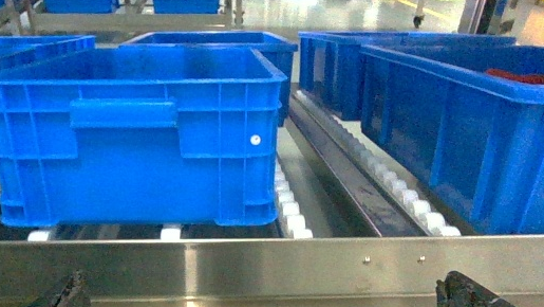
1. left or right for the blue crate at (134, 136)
left
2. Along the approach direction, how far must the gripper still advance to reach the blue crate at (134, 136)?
32.4 centimeters
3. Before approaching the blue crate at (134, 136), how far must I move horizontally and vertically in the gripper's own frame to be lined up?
left: 9.9 centimeters / down: 9.7 centimeters
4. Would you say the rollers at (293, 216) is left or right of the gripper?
right
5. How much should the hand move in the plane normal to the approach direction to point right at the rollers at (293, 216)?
right: 7.6 centimeters / down: 21.4 centimeters
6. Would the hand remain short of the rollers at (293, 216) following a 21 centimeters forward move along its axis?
yes
